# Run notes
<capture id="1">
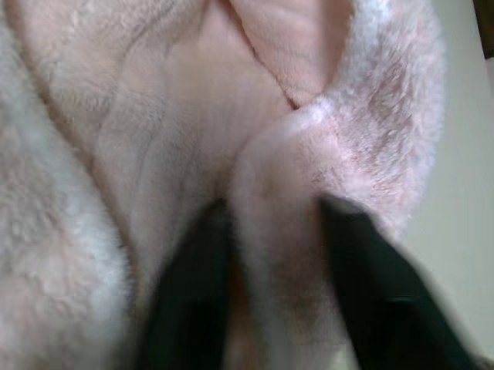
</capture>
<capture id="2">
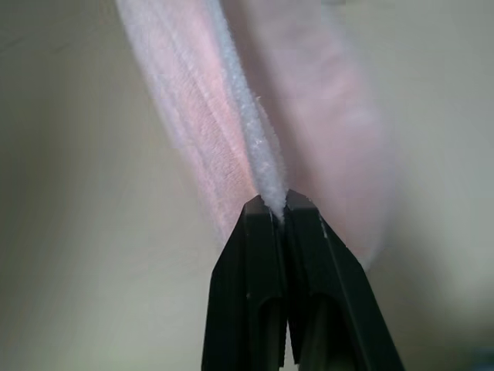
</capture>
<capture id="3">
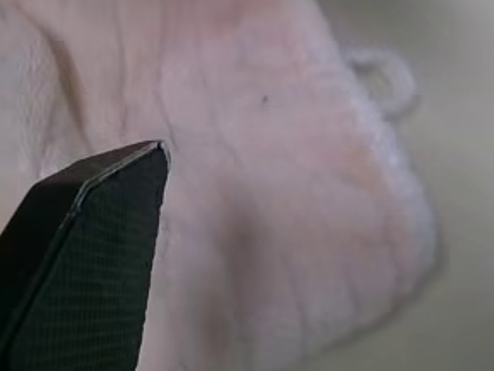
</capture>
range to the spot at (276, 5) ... 21cm
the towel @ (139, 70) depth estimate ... 19cm
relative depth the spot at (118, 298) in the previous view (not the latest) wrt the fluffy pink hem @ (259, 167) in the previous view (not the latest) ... 6cm
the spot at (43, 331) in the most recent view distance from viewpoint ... 7cm
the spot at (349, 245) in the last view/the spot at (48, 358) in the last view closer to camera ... The spot at (48, 358) in the last view
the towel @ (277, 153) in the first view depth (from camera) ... 10cm
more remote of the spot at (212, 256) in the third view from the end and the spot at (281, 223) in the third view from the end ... The spot at (281, 223) in the third view from the end
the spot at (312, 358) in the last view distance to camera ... 15cm
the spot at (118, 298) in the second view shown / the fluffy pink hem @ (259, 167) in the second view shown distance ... 11cm
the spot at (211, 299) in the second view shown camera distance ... 6cm
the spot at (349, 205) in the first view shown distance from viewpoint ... 9cm
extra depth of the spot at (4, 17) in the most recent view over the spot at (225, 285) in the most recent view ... 4cm
